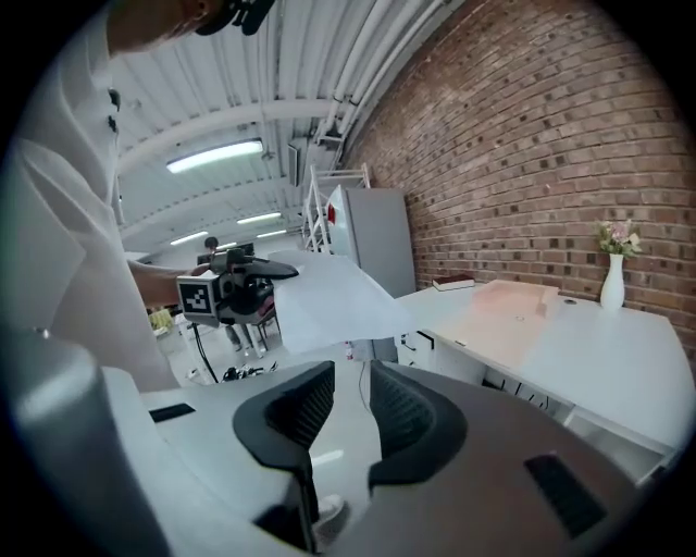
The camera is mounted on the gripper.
What's the distance to point (394, 214) from the camera position (m)? Reply in plain English.
=> About 1.33 metres from the camera.
Point (399, 198) and point (457, 246): which one is nearer to the camera? Reply in plain English.
=> It looks like point (457, 246) is nearer.
Which is farther out, point (437, 333) or point (290, 198)? Reply in plain English.
=> point (290, 198)
Point (356, 233) vs point (209, 287), which is nearer the lens? Reply in plain English.
=> Point (209, 287) is closest.
how far between point (209, 287) and point (394, 214)
Measure in m. Reply in plain English.
=> About 1.39 metres, straight-line.
Point (356, 233) and point (399, 198): distance (m)? Reply in plain English.
=> Just about 0.54 metres.
